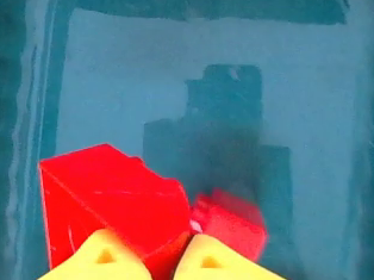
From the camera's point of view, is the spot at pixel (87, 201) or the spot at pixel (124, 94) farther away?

The spot at pixel (124, 94).

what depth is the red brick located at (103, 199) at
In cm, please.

Approx. 9.7 centimeters.

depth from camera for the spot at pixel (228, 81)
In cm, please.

Approx. 17.9 centimeters.

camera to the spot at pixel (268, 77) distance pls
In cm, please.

Approx. 17.7 centimeters.

